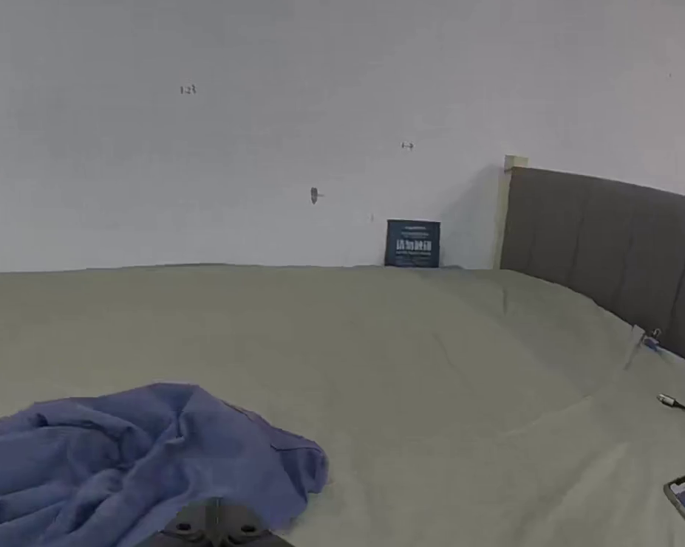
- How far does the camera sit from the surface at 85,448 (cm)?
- 26.9 centimetres.
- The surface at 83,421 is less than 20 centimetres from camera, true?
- No.
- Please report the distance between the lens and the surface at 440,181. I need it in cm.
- 124.8 centimetres.
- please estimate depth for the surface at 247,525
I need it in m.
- 0.086 metres.
